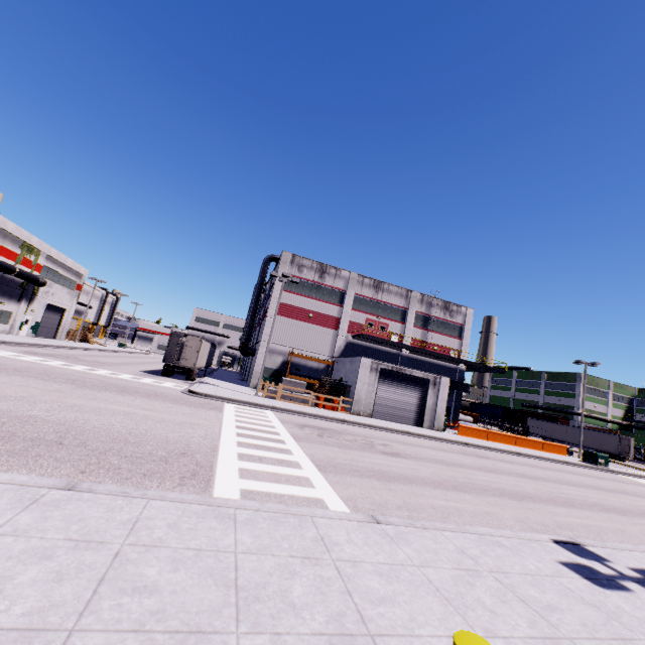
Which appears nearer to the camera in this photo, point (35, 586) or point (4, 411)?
point (35, 586)

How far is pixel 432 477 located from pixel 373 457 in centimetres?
235

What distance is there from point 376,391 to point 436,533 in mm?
22007

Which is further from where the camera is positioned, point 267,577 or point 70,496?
point 70,496

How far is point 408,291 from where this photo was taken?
128ft

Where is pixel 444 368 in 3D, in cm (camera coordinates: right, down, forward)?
(1484, 556, 3909)

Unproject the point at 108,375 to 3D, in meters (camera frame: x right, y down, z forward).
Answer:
(-13.68, 3.38, 20.59)

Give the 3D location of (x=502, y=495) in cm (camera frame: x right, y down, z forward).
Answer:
(627, 603, 1124)

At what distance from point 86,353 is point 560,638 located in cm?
4244

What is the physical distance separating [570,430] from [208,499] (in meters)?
64.0

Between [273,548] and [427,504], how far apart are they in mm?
5656

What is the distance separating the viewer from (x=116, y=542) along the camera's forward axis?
12.3 feet

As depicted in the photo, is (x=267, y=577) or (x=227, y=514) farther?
(x=227, y=514)

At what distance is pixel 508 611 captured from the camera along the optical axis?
159 inches

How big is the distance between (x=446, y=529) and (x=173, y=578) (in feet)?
16.7

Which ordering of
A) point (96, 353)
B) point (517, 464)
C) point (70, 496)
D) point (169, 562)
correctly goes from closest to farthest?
point (169, 562) < point (70, 496) < point (517, 464) < point (96, 353)

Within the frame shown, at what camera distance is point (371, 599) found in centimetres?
371

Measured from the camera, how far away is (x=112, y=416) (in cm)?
1048

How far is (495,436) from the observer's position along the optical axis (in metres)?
30.4

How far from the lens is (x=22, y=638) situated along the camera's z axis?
2.40m

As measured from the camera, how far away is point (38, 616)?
2.60 m

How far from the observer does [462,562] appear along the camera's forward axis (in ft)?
16.6

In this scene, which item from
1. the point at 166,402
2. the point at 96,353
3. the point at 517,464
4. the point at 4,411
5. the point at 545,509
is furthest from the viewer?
the point at 96,353
